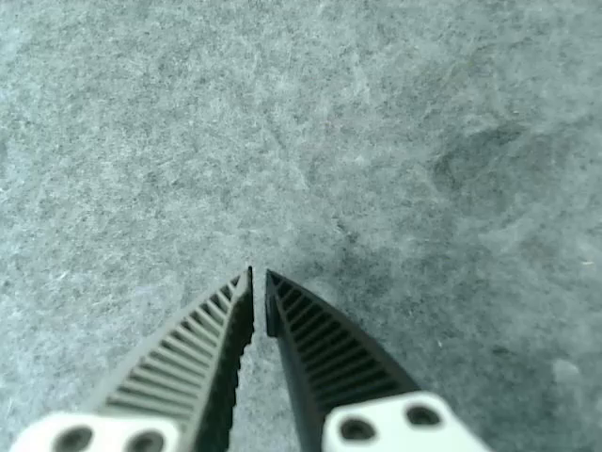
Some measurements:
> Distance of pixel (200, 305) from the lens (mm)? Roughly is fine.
115
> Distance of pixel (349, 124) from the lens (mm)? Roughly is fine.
152
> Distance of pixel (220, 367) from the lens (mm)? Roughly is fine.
95
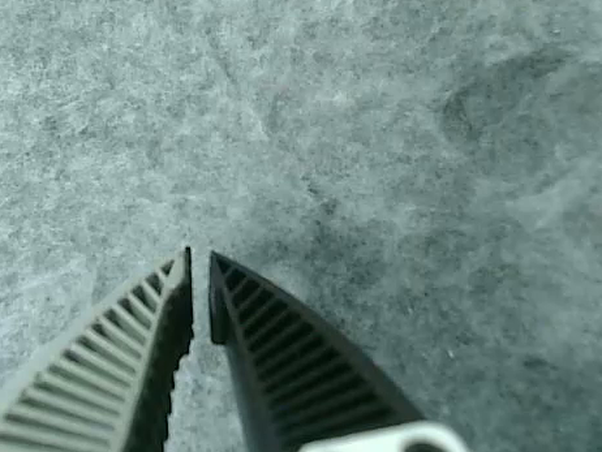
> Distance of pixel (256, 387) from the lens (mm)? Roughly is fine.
94
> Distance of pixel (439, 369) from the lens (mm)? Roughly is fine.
139
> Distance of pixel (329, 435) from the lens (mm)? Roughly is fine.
84
